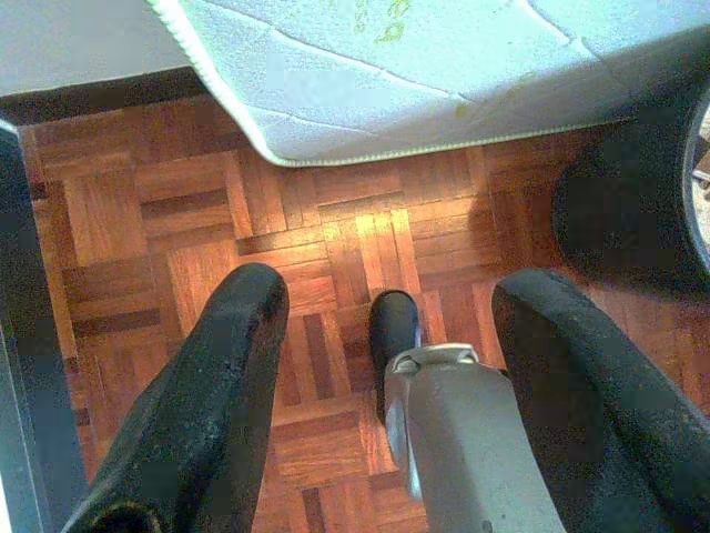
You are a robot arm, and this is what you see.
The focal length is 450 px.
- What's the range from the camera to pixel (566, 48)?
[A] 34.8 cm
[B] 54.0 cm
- A
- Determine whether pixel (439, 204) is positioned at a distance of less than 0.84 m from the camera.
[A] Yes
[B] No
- A
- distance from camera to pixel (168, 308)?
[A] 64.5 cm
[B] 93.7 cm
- A
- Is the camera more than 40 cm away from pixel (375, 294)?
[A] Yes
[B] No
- A
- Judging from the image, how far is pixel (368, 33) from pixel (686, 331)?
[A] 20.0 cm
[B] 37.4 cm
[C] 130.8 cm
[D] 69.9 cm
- D
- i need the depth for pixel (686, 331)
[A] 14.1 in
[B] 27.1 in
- B
